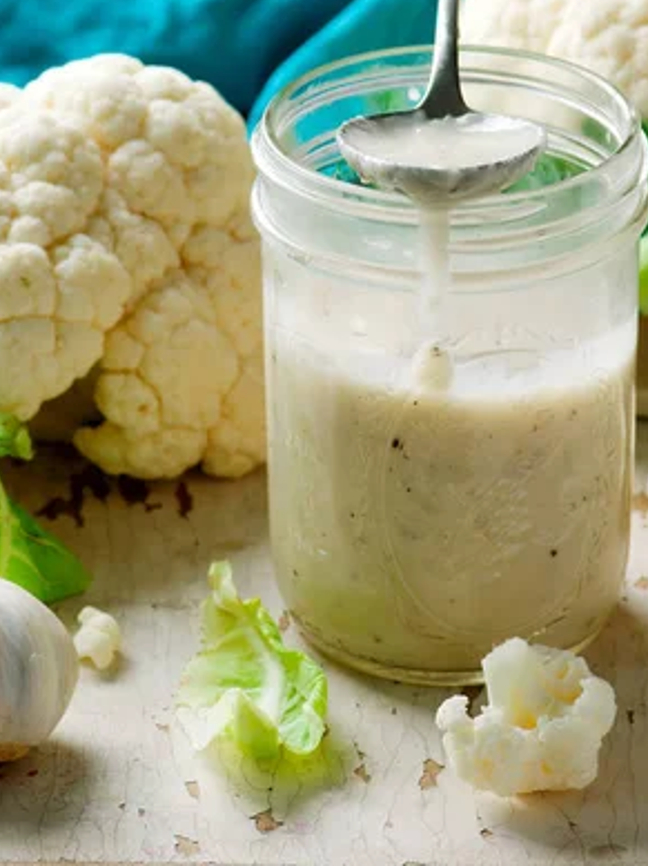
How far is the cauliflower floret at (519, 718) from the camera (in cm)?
61.1
